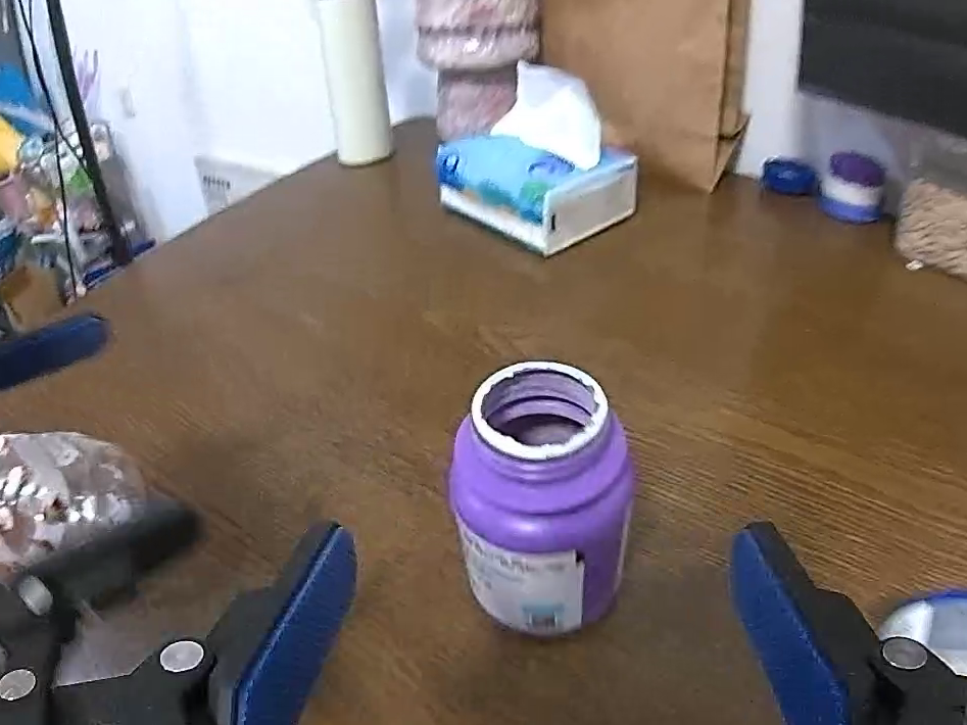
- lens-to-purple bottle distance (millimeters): 180
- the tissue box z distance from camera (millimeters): 436
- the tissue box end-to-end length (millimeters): 160
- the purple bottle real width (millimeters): 58
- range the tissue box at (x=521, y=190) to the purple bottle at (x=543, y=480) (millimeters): 300
